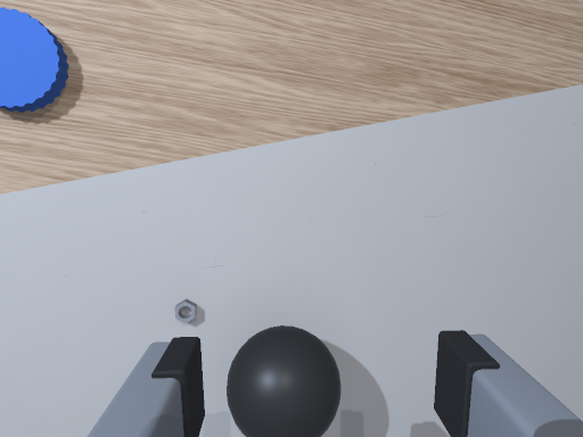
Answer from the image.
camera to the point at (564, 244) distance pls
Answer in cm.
about 28.3 cm
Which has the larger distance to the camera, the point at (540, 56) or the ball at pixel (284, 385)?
the point at (540, 56)
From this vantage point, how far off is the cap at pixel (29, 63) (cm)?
about 21.5 cm
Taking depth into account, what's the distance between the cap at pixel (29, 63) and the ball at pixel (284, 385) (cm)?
about 23.7 cm
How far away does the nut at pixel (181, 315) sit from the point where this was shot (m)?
about 0.242 m
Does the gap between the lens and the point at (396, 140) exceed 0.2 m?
yes
